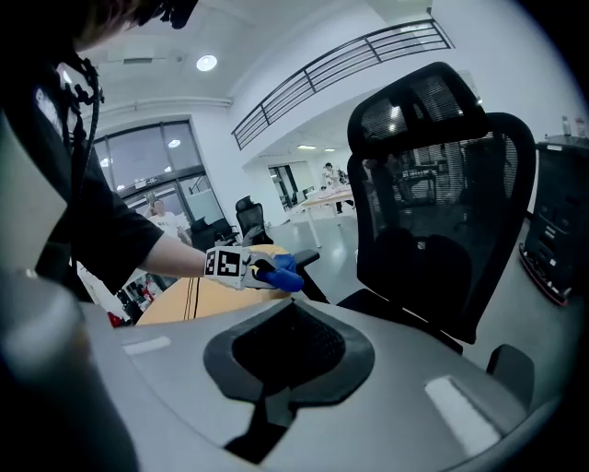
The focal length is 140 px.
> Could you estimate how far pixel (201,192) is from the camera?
Depth: 3.67 metres.
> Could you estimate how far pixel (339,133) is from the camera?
Depth: 4.12 metres.
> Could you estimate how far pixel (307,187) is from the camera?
Depth: 6.56 metres.
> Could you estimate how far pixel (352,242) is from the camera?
Depth: 2.04 metres.
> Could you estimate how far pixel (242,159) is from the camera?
Depth: 4.29 metres.
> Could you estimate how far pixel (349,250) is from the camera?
Depth: 1.88 metres.
